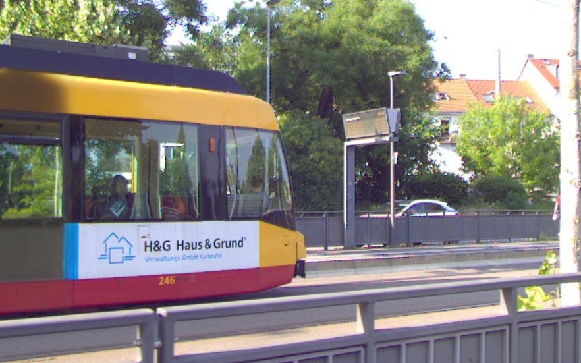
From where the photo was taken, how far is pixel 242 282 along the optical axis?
906 cm

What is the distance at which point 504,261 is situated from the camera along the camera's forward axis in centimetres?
1582

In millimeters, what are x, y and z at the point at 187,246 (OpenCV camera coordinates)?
(-1368, 823, 8470)

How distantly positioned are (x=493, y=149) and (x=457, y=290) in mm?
30942

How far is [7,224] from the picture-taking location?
715cm

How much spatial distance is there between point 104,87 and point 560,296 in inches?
294

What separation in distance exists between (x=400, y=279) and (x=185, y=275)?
530cm

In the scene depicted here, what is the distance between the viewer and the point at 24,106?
289 inches

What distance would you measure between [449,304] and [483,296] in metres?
1.02

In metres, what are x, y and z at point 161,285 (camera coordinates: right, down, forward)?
(-1.67, 1.28, 8.26)

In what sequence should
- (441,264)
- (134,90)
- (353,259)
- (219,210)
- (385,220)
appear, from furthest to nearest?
(385,220), (441,264), (353,259), (219,210), (134,90)

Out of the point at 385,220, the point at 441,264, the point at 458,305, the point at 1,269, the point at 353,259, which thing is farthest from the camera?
the point at 385,220

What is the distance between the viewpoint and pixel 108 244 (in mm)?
7854

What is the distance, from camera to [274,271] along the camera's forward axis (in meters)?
9.59

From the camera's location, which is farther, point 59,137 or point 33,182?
point 33,182

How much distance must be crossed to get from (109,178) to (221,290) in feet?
7.35

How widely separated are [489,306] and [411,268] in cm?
472

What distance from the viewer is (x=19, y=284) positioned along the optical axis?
722cm

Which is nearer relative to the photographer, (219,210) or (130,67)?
(130,67)

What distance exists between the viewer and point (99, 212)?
7850 millimetres

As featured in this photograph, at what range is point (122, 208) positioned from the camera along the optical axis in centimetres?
803

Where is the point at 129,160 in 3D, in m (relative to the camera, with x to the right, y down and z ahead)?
(-2.69, -0.33, 10.63)

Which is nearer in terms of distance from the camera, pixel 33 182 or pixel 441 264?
pixel 33 182
